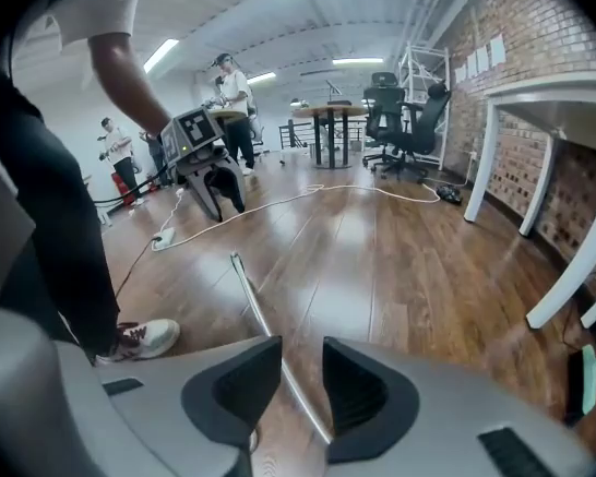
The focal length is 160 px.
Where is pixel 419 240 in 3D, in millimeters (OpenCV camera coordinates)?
(525, 0, 605)

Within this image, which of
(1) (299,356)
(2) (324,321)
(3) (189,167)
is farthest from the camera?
(2) (324,321)

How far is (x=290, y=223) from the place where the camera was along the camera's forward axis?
0.83 m

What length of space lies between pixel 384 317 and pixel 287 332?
250mm

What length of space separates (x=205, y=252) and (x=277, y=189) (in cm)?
88.4

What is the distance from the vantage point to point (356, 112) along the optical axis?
1.73 m

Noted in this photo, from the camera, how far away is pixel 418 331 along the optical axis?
30.2cm

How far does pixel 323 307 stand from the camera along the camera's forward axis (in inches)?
16.05

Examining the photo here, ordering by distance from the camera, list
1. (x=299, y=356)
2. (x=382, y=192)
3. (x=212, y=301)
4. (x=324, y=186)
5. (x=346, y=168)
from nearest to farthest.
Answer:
(x=299, y=356), (x=212, y=301), (x=382, y=192), (x=324, y=186), (x=346, y=168)

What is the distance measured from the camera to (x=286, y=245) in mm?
673

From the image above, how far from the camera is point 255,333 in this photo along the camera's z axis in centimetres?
36.4

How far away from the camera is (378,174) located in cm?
162.7

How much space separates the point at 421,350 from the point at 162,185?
4.47m

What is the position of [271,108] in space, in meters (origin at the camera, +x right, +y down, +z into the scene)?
(-1.063, -4.988, 5.456)

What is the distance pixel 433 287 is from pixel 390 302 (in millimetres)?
171

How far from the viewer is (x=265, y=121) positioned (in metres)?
5.71

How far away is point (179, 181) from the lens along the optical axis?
261 mm

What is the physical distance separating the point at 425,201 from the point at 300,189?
941 millimetres

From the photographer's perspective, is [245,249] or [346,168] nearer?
[245,249]

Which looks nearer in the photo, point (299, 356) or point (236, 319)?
point (299, 356)

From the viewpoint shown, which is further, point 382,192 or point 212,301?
point 382,192

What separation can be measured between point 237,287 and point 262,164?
308.4cm

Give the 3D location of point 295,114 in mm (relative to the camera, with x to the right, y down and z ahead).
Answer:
(-50, -1573, 1828)
